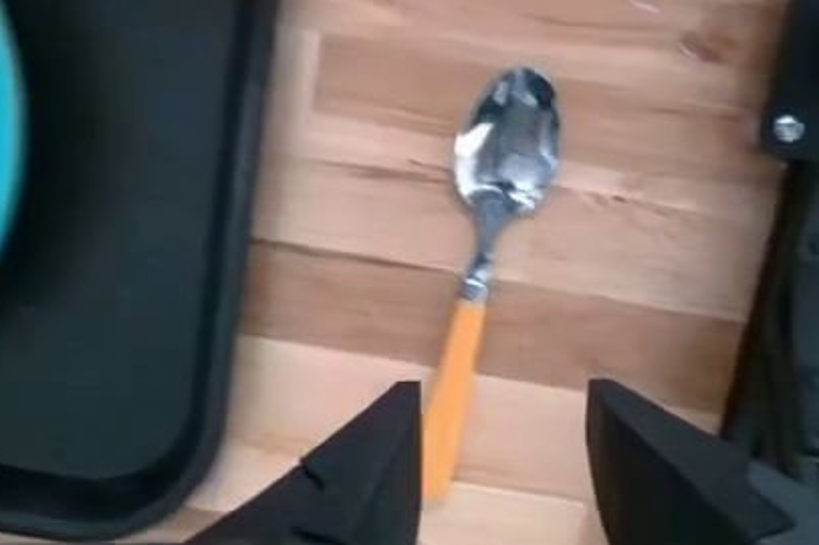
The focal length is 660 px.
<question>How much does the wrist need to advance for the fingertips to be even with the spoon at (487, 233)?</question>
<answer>About 175 millimetres.</answer>
